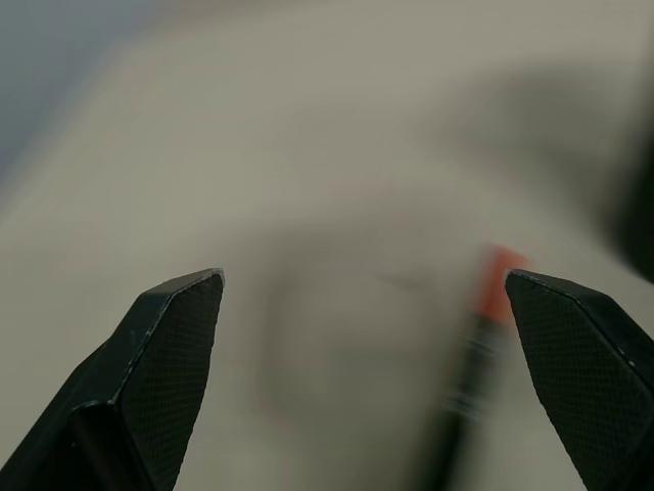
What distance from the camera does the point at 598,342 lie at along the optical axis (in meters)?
0.067

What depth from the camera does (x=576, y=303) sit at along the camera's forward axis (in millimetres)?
74

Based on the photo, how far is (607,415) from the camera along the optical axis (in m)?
0.065

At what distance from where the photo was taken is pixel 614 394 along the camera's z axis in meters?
0.063

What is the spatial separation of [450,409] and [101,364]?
0.346ft

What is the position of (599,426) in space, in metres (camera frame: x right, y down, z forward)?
(0.045, 0.030, 0.067)

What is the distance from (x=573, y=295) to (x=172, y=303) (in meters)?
0.075

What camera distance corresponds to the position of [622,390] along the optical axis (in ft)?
0.202

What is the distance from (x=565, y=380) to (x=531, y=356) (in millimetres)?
14

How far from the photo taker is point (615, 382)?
0.063m

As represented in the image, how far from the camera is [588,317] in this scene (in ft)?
0.232

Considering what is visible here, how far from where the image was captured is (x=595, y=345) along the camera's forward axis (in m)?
0.068

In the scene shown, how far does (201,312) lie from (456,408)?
8.8cm

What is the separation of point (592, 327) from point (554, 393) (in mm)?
20

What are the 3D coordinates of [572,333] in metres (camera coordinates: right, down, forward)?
(0.045, 0.016, 0.075)

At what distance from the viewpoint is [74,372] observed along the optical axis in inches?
2.45

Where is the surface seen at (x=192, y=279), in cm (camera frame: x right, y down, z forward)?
(-3.0, 0.7, 8.9)
